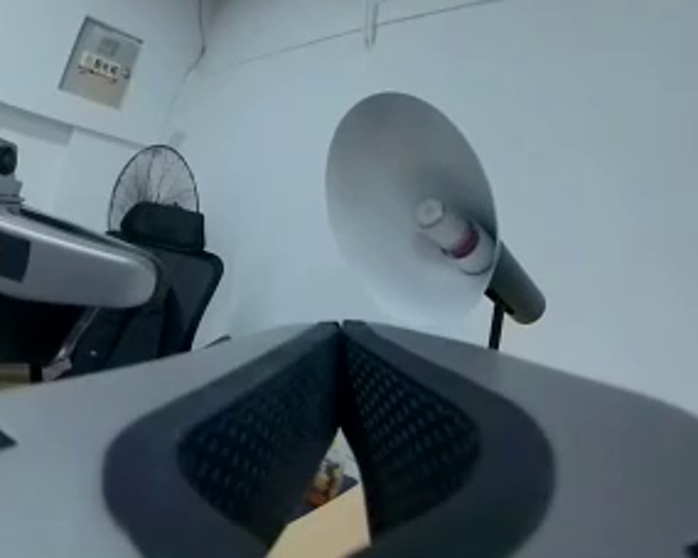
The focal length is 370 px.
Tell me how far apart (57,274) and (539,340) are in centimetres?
114.8

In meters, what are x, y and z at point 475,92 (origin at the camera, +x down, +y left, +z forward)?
(-0.620, -0.449, 1.127)

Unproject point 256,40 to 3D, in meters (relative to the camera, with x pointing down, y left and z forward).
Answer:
(-1.426, 0.590, 1.915)

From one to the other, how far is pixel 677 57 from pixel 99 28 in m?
3.08

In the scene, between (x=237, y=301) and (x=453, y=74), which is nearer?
(x=453, y=74)

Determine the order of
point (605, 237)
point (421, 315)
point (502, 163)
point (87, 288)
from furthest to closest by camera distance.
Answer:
point (502, 163)
point (605, 237)
point (421, 315)
point (87, 288)

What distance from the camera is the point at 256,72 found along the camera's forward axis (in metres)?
1.89

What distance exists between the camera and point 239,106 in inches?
77.46

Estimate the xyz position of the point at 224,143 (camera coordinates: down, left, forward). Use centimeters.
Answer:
(-76.5, 74.8, 203.5)

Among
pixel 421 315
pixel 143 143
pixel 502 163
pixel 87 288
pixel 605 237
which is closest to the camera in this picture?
pixel 87 288

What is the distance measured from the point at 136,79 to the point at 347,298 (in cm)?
216.9

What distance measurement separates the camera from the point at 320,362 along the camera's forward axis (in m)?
0.11

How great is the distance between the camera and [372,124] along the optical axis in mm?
240

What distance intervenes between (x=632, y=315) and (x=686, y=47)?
781 mm

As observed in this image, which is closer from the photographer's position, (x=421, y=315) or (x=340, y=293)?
(x=421, y=315)

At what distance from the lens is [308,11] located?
1.64 metres

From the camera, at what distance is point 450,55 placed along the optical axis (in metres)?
1.17

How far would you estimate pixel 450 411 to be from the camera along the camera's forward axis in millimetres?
81

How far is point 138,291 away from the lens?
6.46 inches

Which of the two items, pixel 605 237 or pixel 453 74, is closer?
pixel 605 237

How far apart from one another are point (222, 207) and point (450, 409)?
2.10 m

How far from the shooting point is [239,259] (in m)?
1.89

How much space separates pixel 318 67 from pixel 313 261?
93.6 cm
